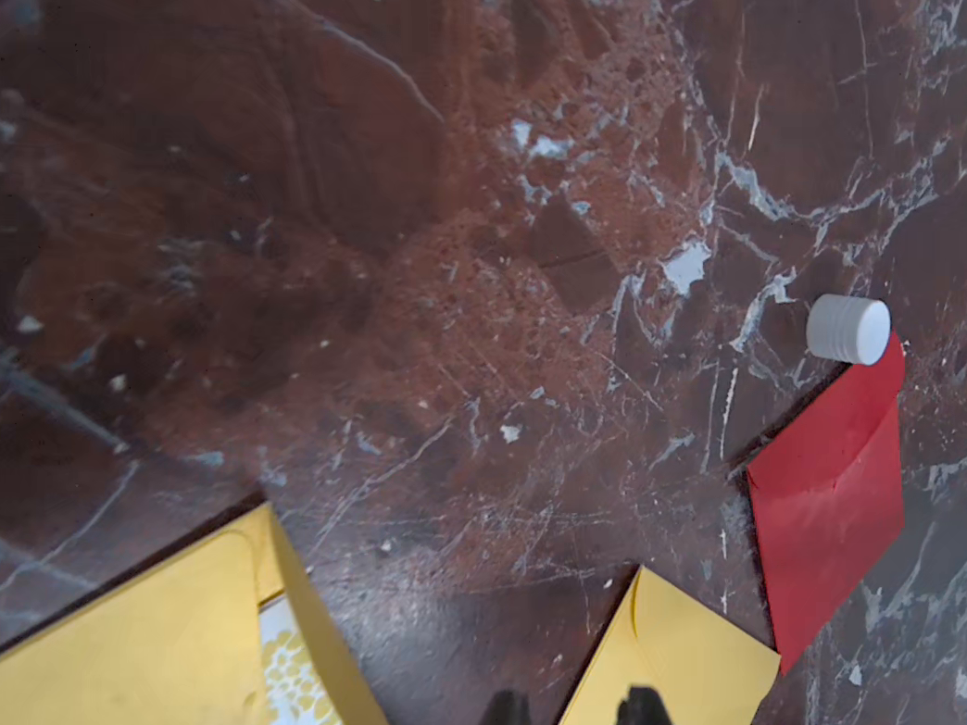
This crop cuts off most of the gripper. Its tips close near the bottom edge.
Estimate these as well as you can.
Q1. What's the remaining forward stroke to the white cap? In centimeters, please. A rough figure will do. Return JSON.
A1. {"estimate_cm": 16}

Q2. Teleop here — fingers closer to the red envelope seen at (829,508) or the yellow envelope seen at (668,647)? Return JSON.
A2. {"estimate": "yellow envelope"}

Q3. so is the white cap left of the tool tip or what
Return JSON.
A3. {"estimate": false}

